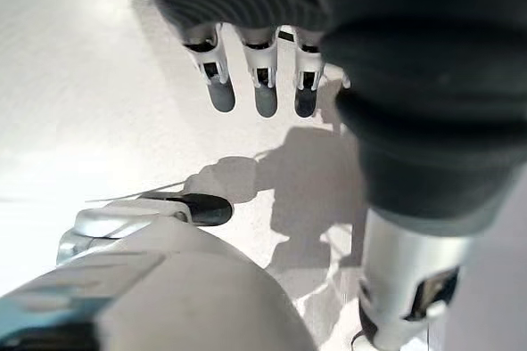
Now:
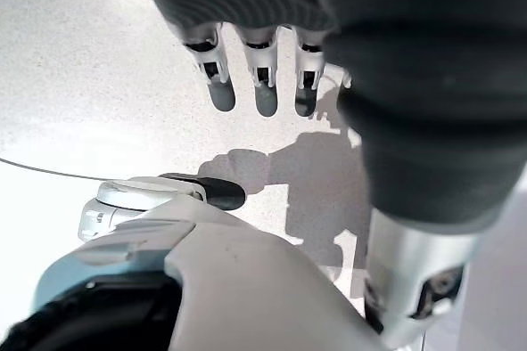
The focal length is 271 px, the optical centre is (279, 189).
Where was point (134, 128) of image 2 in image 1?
[109, 150]
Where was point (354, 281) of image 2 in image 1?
[351, 281]
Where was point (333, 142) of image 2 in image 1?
[317, 143]
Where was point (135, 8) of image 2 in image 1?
[99, 26]
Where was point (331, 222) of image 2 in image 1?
[323, 223]
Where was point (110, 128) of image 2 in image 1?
[83, 152]
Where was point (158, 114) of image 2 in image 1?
[133, 133]
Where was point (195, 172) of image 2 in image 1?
[180, 188]
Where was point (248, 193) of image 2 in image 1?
[238, 203]
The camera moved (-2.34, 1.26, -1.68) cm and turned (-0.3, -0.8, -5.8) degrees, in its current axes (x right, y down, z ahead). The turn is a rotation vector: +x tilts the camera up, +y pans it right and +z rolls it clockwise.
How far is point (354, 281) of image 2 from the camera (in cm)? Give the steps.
Match in image 1: (351, 281)
Lens distortion: small
Corrected for the turn = (351, 281) rotated by (0.3, 0.8, 5.8) degrees = (345, 287)
Disparity in x = 345 - 354 = -9 px, too small to triangulate
Estimated depth ~ 79.1 cm
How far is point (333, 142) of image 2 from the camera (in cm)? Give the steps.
Match in image 1: (317, 143)
Lens distortion: small
Corrected for the turn = (317, 143) rotated by (0.3, 0.8, 5.8) degrees = (325, 146)
Disparity in x = 325 - 333 = -8 px, too small to triangulate
Estimated depth ~ 76.4 cm
